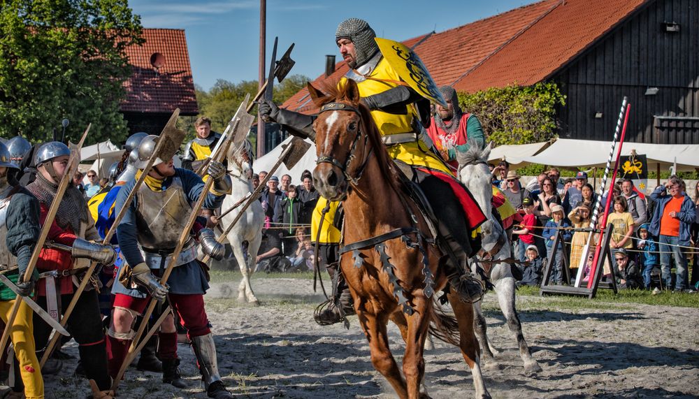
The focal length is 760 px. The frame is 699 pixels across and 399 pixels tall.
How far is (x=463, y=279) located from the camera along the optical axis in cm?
538

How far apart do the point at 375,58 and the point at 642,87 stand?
2457cm

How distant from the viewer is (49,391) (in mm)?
6008

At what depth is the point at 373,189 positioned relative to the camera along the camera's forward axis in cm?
483

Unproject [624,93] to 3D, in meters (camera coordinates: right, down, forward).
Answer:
(9.86, -3.78, 27.39)

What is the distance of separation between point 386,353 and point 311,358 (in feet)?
9.01

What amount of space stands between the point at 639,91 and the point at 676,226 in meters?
16.1

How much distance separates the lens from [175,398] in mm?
5840

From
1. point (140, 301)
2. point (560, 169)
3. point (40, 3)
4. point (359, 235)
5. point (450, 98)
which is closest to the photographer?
point (359, 235)

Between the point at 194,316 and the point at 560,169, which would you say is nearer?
the point at 194,316

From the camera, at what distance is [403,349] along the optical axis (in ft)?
26.3

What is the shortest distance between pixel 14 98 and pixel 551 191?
2510cm

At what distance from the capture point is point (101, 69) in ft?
112

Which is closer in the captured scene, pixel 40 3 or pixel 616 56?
pixel 616 56

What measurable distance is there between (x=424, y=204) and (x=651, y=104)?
982 inches

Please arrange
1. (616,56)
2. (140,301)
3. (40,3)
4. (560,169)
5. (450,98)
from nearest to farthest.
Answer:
(140,301)
(450,98)
(560,169)
(616,56)
(40,3)

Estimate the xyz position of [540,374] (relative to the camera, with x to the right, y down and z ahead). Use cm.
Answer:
(170, 155, 679)

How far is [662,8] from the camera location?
27.2 m

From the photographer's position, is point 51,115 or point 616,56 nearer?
point 616,56

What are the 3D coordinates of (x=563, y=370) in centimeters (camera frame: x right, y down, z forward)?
(194, 155, 695)

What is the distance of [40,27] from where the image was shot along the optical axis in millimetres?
32062

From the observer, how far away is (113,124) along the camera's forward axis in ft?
111

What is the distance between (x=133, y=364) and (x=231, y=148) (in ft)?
8.13
